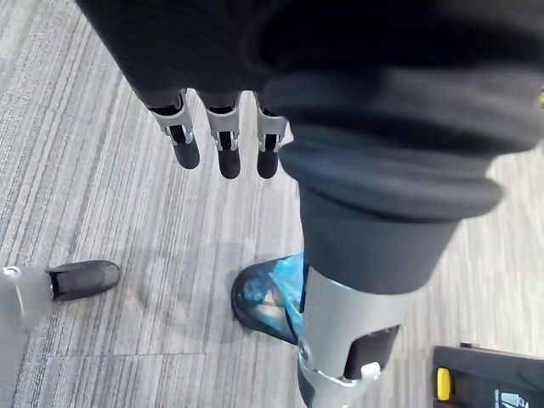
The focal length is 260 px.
Can you tell me which is farther away, point 71,359 or point 401,293?
=> point 71,359
In this picture, how far from the camera is point 466,276?
=> 1.33 metres
what depth is point 266,308 at
=> 0.59 metres
What is the depth value of point 20,193?
=> 0.45 metres
